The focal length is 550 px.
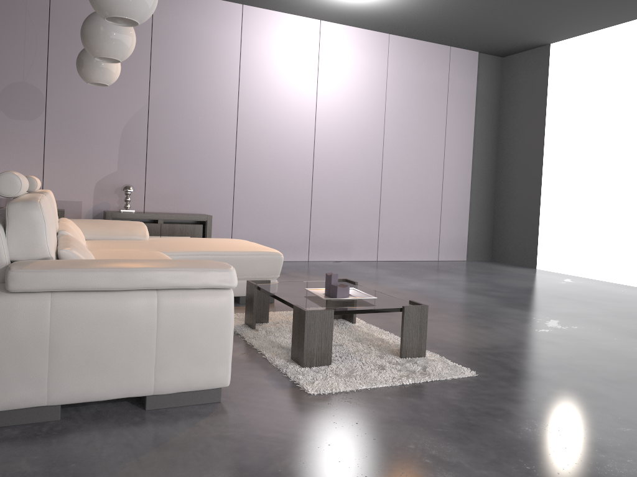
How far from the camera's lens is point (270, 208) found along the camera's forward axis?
6.65 m

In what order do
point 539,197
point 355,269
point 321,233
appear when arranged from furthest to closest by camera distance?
point 539,197, point 321,233, point 355,269

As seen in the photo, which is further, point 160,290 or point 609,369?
point 609,369

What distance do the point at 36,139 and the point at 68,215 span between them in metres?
0.83

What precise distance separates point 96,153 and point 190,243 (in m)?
2.27

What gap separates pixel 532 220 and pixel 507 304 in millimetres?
3217

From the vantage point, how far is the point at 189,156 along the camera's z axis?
621 centimetres

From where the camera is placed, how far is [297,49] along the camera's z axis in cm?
670

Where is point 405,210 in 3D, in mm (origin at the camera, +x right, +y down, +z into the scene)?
(1185, -6, 7469)

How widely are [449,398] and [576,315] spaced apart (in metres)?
2.45

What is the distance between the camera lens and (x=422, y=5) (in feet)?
20.1

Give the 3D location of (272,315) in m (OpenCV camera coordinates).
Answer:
(-0.31, 0.69, 3.64)

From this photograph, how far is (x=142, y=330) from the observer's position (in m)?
1.97

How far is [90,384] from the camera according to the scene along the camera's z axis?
1.91m

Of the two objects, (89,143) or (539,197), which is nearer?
(89,143)

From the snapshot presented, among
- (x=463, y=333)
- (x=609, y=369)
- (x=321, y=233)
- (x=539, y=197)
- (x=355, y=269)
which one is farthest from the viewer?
(x=539, y=197)

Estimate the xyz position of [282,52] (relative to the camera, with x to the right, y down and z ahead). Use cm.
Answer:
(-44, -191, 662)

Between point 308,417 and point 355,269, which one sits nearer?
point 308,417

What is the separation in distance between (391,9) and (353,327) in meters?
4.19

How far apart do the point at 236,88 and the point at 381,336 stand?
4.05 metres

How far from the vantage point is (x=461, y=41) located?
739cm

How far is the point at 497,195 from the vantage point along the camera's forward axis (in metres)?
8.10

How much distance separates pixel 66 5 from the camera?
562 cm
